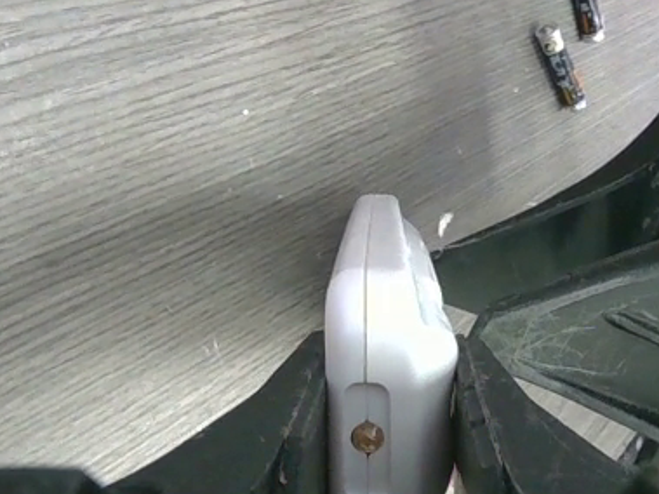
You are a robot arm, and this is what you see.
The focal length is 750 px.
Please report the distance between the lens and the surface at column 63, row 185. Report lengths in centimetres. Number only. 17.0
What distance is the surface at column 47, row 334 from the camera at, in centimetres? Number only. 17.1
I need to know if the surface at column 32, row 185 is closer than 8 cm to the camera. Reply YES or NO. NO
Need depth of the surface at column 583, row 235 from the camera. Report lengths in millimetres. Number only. 227
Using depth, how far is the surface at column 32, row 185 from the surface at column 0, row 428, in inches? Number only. 2.1
